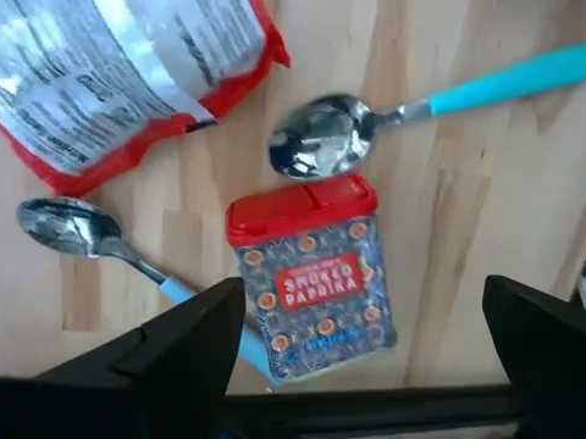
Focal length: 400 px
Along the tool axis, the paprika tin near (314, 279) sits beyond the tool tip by 5 cm.
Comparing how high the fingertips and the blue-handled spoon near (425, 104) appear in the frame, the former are lower.
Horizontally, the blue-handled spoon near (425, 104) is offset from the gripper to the right.
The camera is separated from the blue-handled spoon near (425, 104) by 20 cm.
